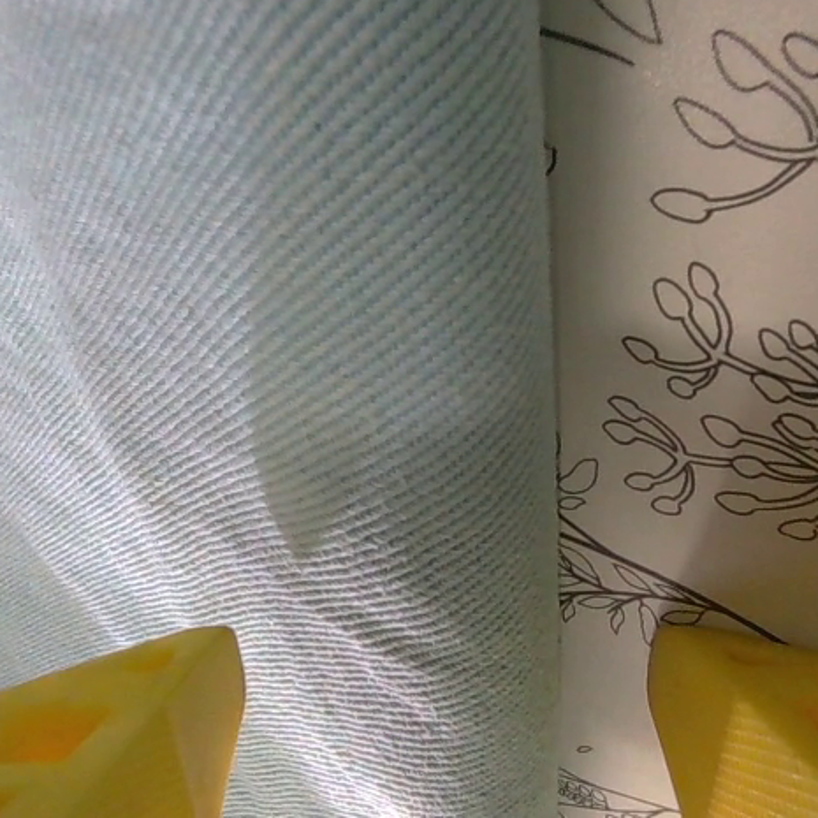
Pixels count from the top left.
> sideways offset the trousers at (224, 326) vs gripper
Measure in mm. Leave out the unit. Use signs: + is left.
25
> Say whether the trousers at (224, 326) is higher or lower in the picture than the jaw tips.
higher
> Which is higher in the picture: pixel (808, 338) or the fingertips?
pixel (808, 338)
